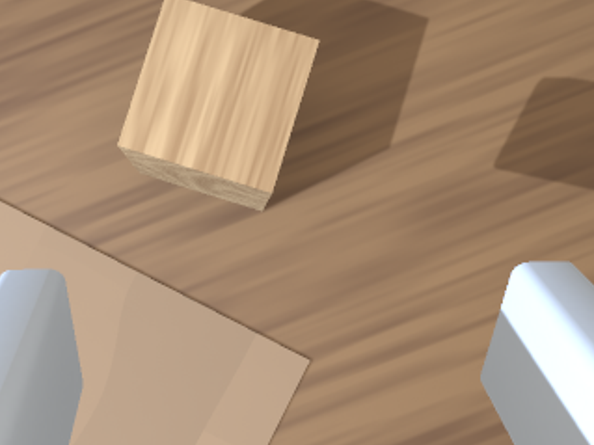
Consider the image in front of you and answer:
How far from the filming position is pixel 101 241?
199mm

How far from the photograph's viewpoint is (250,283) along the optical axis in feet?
0.67

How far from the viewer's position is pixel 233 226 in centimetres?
20.4

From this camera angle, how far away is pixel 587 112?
0.22 metres

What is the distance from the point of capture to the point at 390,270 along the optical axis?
8.23 inches
